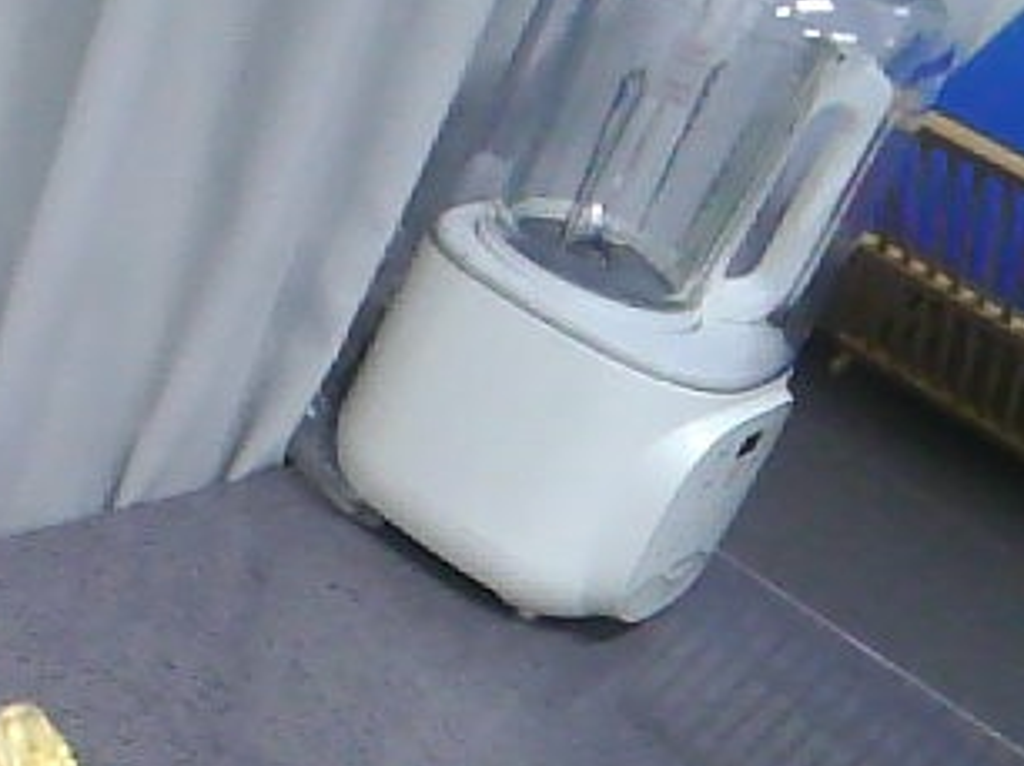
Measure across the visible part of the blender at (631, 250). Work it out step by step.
True size ≈ 21.3 cm
Edge pixels: (470, 172), (800, 333)
Size in the image = √((800 - 470)² + (333 - 172)²) = 367 px
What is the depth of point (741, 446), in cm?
87.0
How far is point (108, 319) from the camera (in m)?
0.762
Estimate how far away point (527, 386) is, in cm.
83.0
